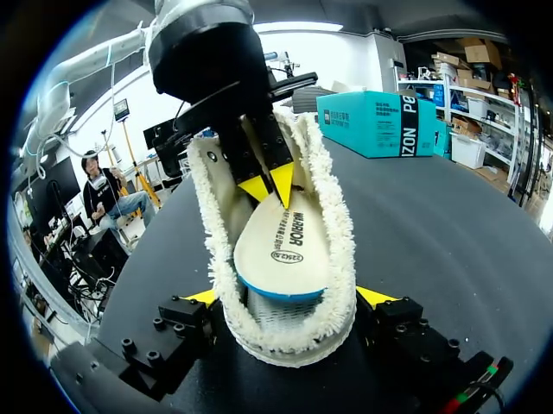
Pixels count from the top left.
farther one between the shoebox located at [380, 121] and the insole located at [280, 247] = the shoebox
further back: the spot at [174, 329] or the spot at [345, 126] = the spot at [345, 126]
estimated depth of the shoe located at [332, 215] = 86 mm
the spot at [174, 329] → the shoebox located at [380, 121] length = 413 mm
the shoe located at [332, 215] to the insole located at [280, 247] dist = 33 mm
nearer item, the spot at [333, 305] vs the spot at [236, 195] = the spot at [333, 305]
